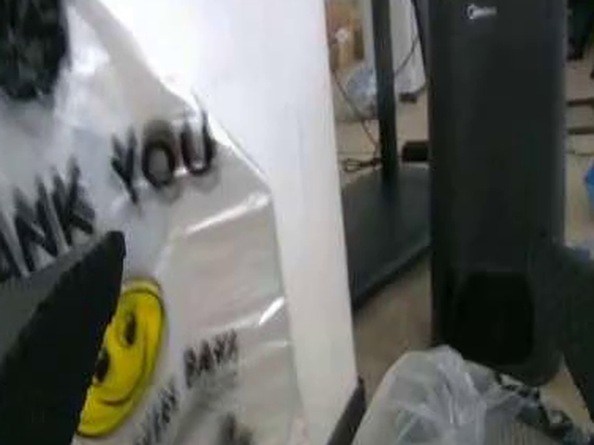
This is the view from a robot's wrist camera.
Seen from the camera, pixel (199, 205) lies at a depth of 407 mm.
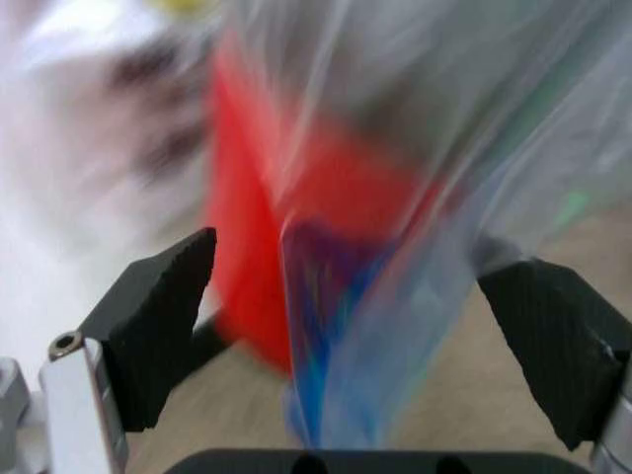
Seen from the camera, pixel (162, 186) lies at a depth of 344 mm.
